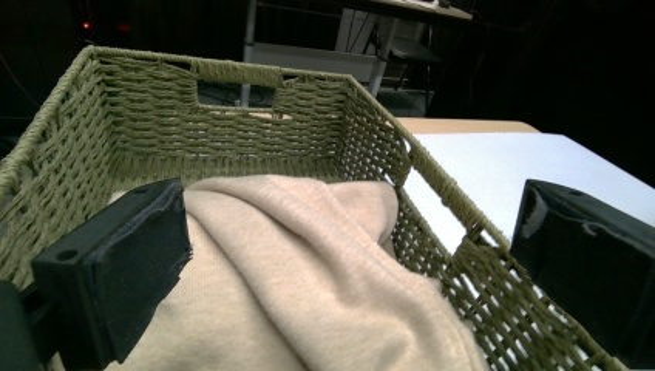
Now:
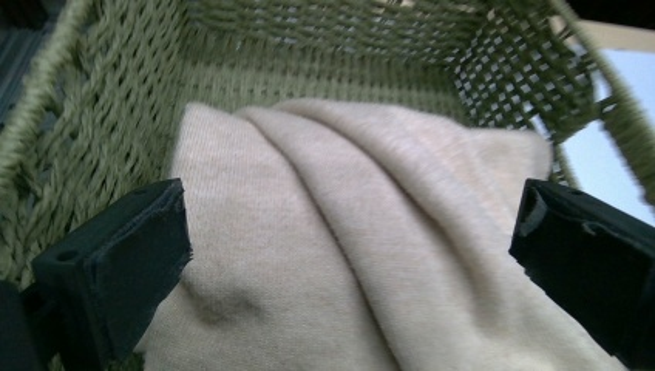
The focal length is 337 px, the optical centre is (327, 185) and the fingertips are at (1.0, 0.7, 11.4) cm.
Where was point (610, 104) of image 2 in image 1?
[412, 152]
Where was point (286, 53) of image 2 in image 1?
[201, 164]
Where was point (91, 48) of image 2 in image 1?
[41, 156]
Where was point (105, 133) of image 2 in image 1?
[47, 215]
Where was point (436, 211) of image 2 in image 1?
[297, 226]
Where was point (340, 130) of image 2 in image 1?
[230, 193]
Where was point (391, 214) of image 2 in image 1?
[266, 233]
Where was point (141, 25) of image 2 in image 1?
[77, 147]
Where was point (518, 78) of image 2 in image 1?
[370, 152]
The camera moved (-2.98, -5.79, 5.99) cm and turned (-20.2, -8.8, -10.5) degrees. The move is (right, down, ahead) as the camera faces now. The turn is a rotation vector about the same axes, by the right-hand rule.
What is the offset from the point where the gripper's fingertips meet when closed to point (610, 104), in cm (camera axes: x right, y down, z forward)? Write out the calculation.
In image 1: (412, 152)
Lens distortion: small
Corrected for the turn = (412, 152) rotated by (20.2, 8.8, 10.5) degrees = (499, 42)
Shift in x = 499 - 610 = -111 px
Pixels from centre = 499 - 327 = 172 px
Depth = (focal length × move right - pixels from centre × move ahead) / shift = (337 × (-2.98) - 172 × 5.99) / (-111) = (-1004.26 - 1030.28) / (-111) = -2034.54 / (-111) = 18.3 cm
Right of the camera ≈ 15.6 cm
Down from the camera ≈ -4.5 cm
From the fingertips = (right, down, depth) - fingertips = (15.6, -4.5, 18.3) - (1.0, 0.7, 11.4) = (14.6, -5.2, 6.9) cm
If I closed now, would that point be between the fingertips? no
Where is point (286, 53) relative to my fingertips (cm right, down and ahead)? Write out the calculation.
In image 1: (201, 164)
Lens distortion: small
Corrected for the turn = (201, 164) rotated by (20.2, 8.8, 10.5) degrees = (266, 21)
Shift in y = 21 - 53 = -32 px
Pixels from centre = 21 - 185 = -164 px
Depth = (focal length × move down - pixels from centre × move ahead) / shift = (337 × (-5.79) - (-164) × 5.99) / (-32) = (-1951.23 - (-982.36)) / (-32) = -968.87 / (-32) = 30.3 cm
Right of the camera ≈ -3.7 cm
Down from the camera ≈ -12.0 cm
From the fingertips = (right, down, depth) - fingertips = (-3.7, -12.0, 30.3) - (1.0, 0.7, 11.4) = (-4.7, -12.7, 18.9) cm
If I closed now, would that point be between the fingertips? no
